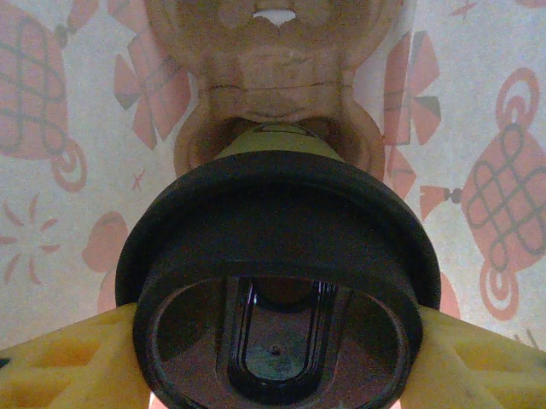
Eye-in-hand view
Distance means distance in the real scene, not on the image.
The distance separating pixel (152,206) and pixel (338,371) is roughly 6 cm.
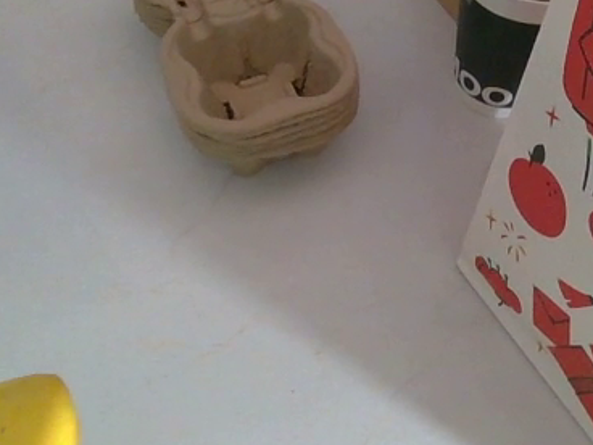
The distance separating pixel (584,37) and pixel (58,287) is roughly 30 cm.
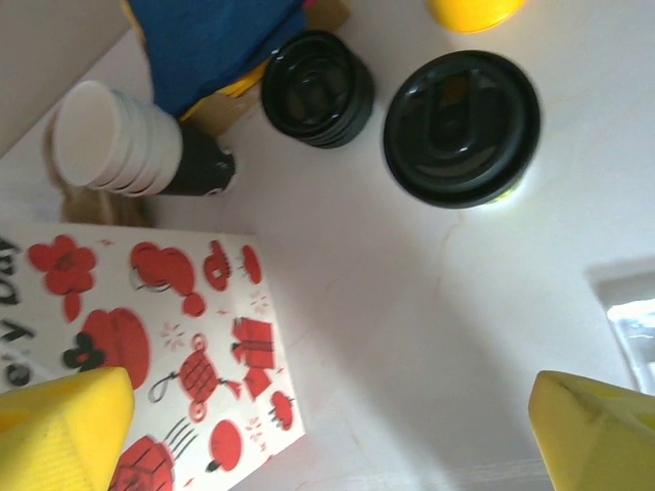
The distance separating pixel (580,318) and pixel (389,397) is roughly 17 cm.
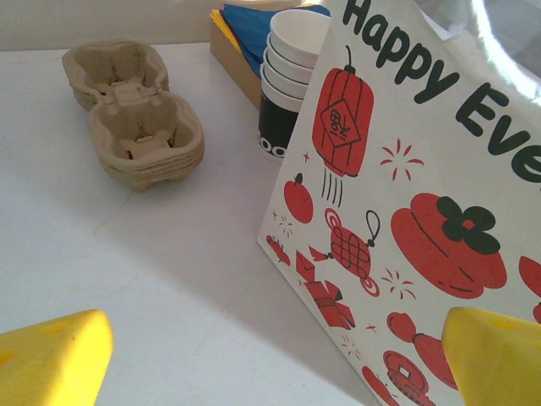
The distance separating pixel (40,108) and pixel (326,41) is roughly 40 cm.
